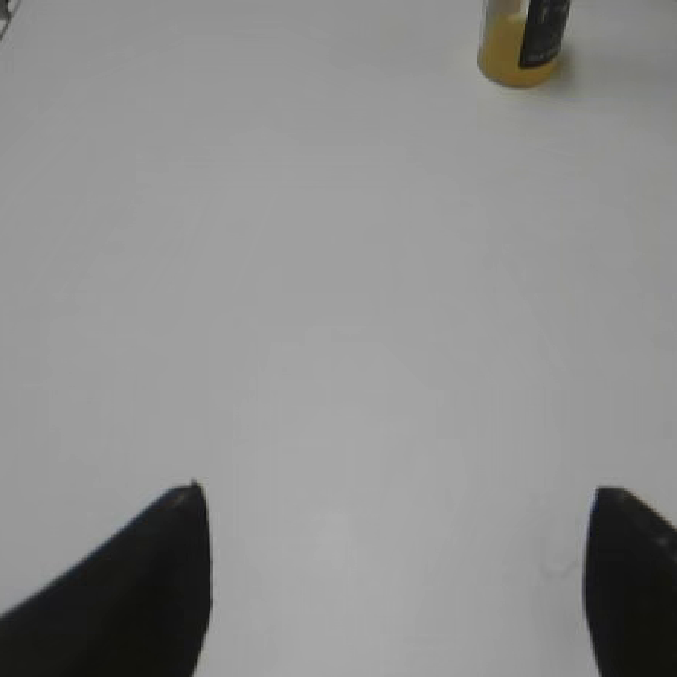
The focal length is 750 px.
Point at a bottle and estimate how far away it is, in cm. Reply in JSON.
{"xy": [520, 29], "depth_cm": 42.8}
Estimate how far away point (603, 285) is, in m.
0.373
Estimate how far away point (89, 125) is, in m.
0.448
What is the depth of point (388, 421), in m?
0.337
